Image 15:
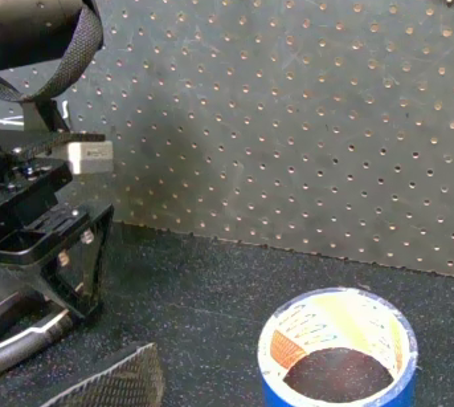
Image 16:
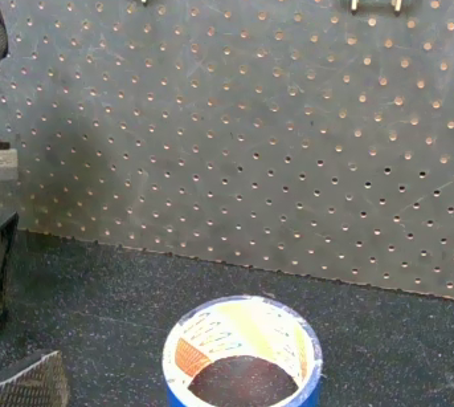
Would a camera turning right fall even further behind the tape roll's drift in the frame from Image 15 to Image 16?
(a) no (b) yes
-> (b) yes
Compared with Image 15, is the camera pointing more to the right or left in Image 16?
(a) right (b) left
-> (a) right
